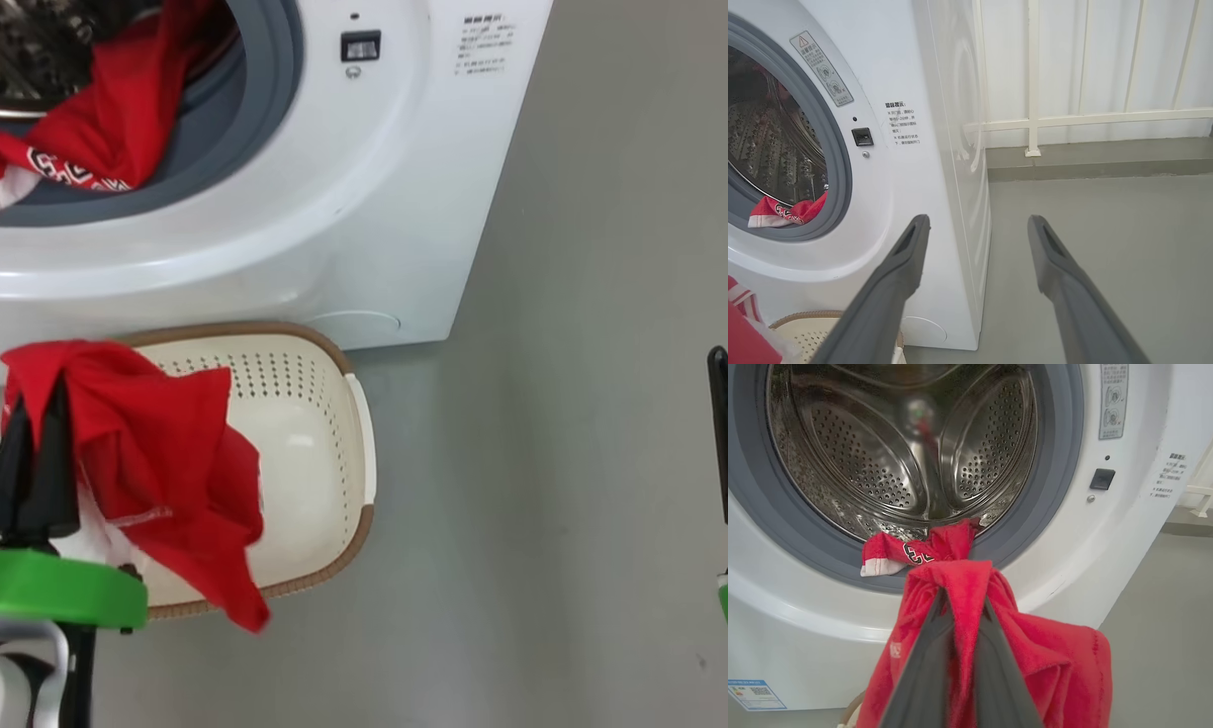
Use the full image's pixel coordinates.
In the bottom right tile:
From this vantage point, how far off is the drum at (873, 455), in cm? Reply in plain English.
The depth of the drum at (873, 455) is 57.2 cm.
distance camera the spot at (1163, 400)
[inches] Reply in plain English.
Along the camera's viewing axis, the spot at (1163, 400) is 8.6 in out.
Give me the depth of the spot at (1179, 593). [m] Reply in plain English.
Relative to the camera, the spot at (1179, 593) sits at a depth of 0.906 m.
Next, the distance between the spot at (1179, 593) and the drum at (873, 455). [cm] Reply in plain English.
The distance from the spot at (1179, 593) to the drum at (873, 455) is 113.4 cm.
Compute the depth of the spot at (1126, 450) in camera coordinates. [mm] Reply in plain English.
Measured from the camera, the spot at (1126, 450) is 254 mm away.
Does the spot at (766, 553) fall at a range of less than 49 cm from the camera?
Yes
